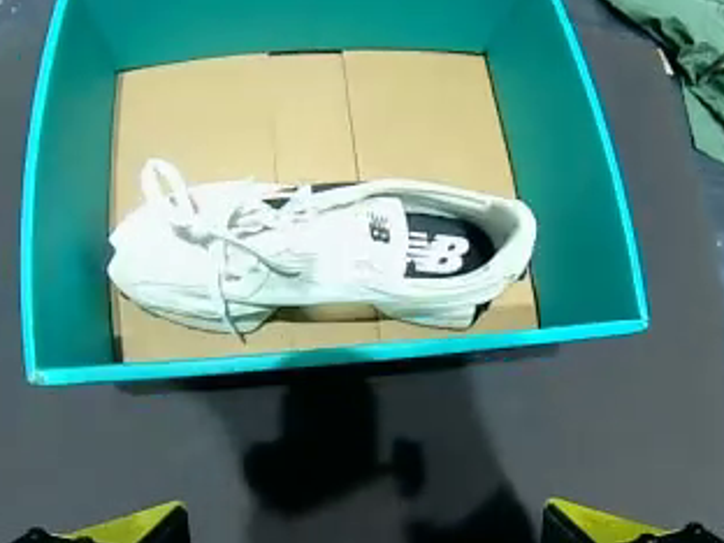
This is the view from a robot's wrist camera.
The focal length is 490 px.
Of the white shoe seen at [312, 249] and point [449, 520], the one nearer the lens is the white shoe seen at [312, 249].
Point [655, 393] appears at a camera distance of 41.9 cm.
The estimated distance from point [655, 393] to point [449, 520] is 24.6 cm.
From the camera's viewpoint, the closer of point [42, 35] and point [91, 147] is point [91, 147].
The estimated depth of point [574, 305] from the camera is 35.3 cm.
